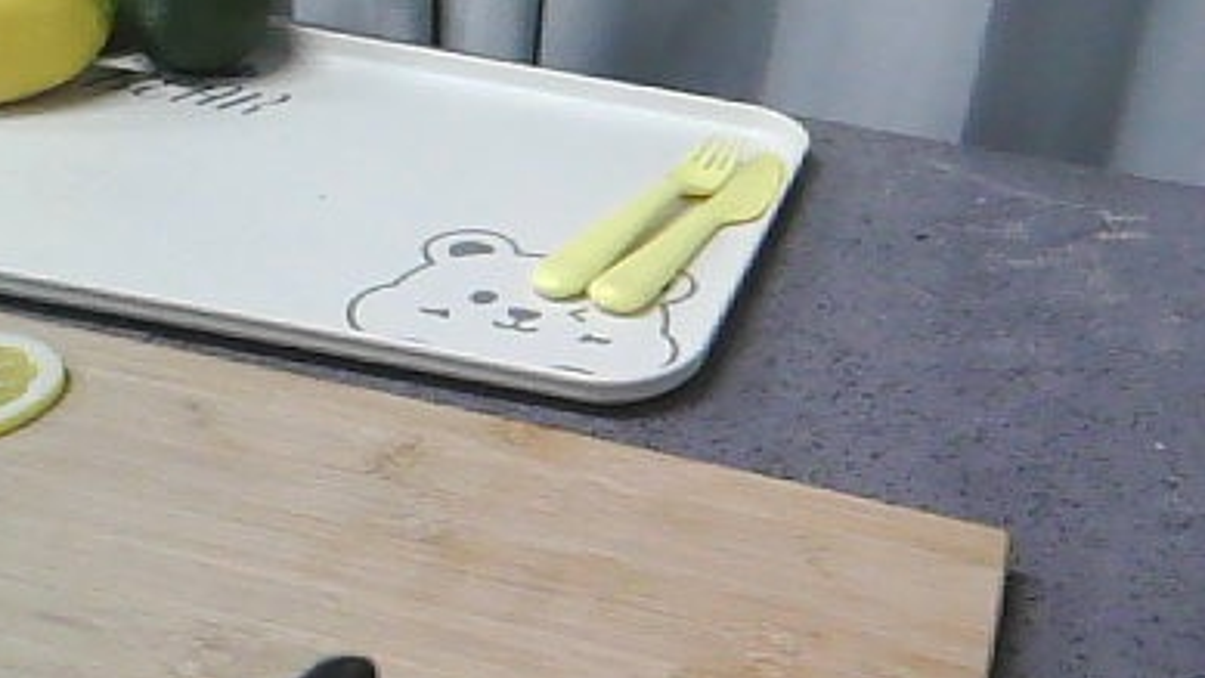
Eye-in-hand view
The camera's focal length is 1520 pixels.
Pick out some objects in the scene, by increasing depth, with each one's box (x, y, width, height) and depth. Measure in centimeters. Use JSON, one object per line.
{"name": "yellow spoon", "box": [589, 155, 198, 161], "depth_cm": 55.6}
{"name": "yellow fork", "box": [533, 136, 207, 164], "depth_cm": 55.8}

